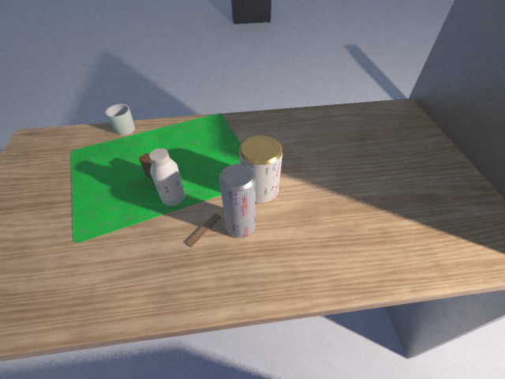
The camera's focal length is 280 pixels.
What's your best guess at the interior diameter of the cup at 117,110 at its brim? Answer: 1.9 inches
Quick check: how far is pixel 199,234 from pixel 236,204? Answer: 4.6 inches
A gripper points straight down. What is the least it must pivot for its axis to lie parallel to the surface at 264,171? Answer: 0°
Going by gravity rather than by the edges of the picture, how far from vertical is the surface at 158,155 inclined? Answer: 90°
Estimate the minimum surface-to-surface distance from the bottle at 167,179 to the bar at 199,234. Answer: 2.8 inches
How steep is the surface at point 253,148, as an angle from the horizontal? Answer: 0°
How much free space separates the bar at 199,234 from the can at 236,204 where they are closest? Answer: 0.6 inches
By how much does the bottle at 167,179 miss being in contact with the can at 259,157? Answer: 4.3 inches
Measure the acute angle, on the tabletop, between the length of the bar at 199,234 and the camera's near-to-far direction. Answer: 36°
